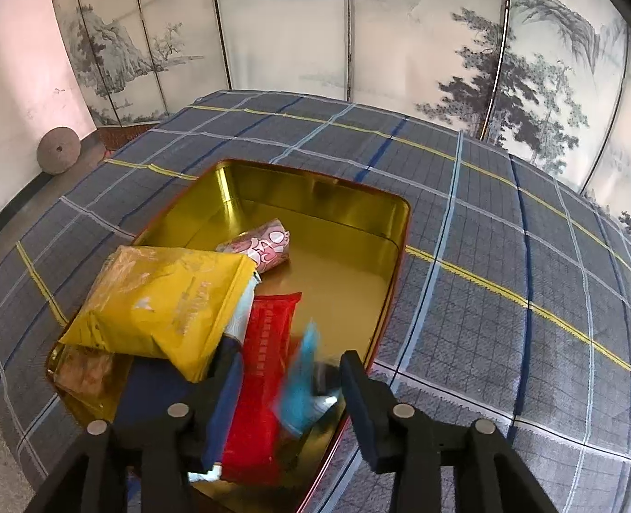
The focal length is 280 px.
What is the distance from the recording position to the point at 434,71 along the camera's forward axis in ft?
2.29

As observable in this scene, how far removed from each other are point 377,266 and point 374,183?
11.7 centimetres

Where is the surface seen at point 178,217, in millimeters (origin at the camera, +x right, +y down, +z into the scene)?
(-111, -34, 212)

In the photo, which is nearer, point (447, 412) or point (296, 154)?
point (447, 412)

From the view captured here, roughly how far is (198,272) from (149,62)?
1530 millimetres

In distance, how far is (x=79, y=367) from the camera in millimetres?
103

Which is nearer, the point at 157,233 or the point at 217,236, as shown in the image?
the point at 157,233

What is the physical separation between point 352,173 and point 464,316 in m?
0.20

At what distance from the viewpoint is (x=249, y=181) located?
9.86 inches

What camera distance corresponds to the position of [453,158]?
1.182 ft

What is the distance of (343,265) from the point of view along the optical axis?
0.22 metres

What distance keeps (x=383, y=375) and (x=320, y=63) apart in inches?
40.39

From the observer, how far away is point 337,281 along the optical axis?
0.21m

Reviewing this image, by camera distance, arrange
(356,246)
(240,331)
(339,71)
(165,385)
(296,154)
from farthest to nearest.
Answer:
(339,71) > (296,154) > (356,246) > (240,331) > (165,385)

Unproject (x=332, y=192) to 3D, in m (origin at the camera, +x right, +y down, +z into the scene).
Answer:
(0.014, -0.053, 0.229)

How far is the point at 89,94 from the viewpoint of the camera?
124.2 centimetres

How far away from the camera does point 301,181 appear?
0.762 feet

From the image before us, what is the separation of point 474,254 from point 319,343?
0.558 feet

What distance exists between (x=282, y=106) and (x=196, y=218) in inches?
13.62

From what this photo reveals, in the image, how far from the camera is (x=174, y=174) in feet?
1.05

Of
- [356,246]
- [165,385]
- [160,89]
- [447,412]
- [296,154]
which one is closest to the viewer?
[165,385]

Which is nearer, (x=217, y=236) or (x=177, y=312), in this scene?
(x=177, y=312)

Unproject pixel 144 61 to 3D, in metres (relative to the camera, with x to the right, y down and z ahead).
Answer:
(-0.829, -1.038, 0.986)
